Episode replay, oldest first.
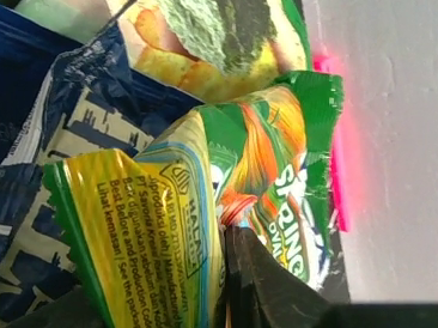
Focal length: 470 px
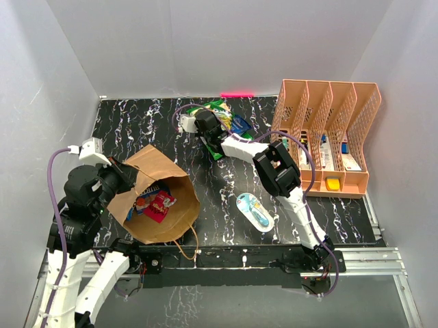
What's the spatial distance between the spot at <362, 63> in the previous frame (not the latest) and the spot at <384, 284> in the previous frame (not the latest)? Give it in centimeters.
23.5 cm.

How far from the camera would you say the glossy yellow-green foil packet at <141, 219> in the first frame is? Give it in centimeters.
8.1 cm.

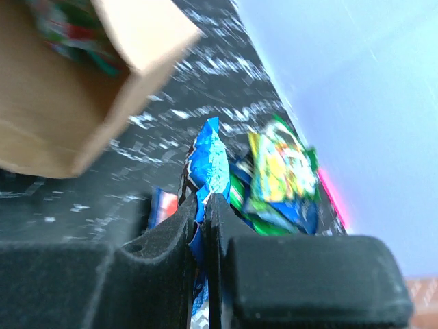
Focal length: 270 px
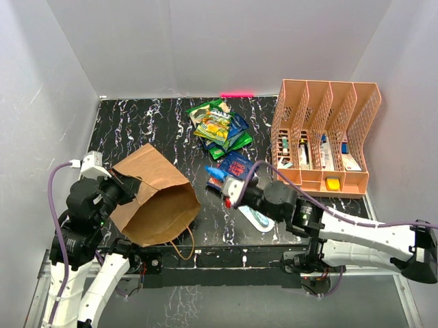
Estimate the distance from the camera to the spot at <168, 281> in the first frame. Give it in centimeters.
8.4 cm.

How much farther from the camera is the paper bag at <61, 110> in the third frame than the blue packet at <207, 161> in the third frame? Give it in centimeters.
17.2 cm.

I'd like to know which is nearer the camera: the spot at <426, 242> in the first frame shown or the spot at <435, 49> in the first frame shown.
The spot at <435, 49> in the first frame shown.

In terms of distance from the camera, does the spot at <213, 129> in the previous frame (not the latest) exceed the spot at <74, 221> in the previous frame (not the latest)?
No.

